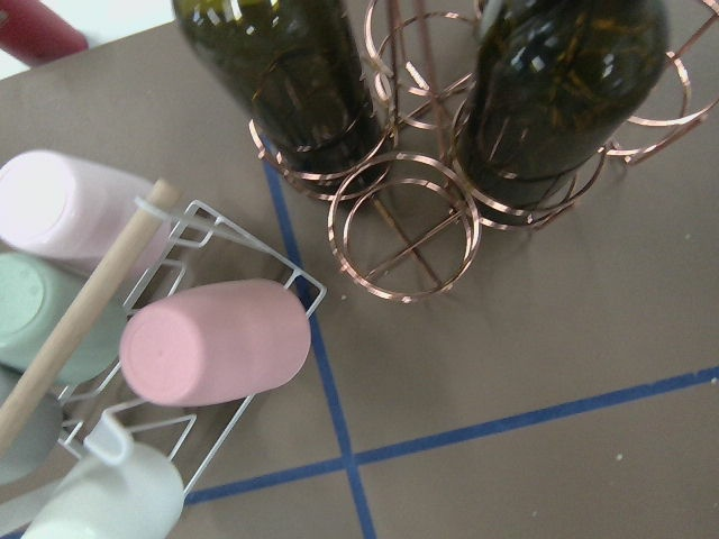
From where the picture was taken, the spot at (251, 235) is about 42.7 cm away.
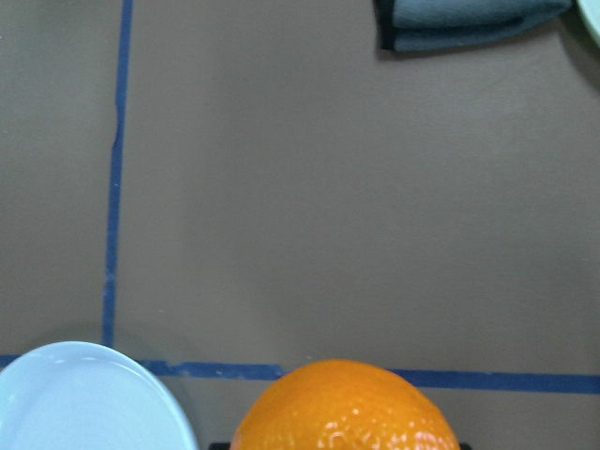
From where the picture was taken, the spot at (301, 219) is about 29.2 cm away.
